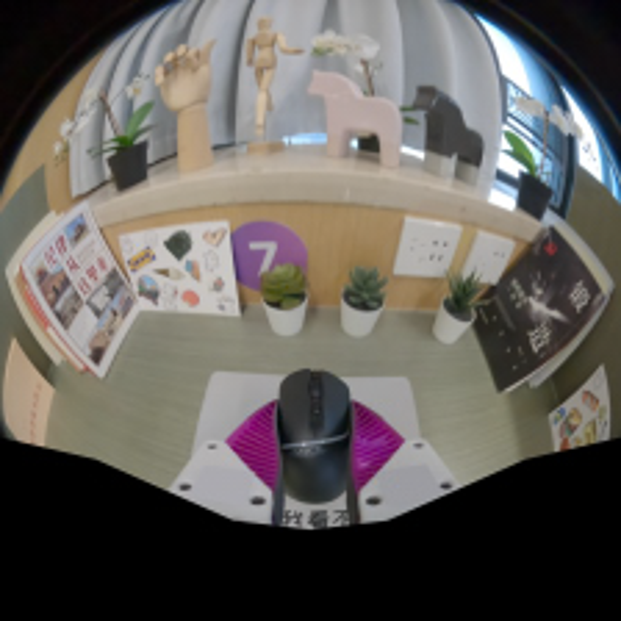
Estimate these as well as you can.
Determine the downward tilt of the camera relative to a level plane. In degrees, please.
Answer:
46 deg
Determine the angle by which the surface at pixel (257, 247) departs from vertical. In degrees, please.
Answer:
2 deg
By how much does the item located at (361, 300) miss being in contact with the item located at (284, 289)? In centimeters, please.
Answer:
4.5 centimeters
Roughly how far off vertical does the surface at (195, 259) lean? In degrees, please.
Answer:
10 deg
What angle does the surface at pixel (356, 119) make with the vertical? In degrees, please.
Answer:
2 deg
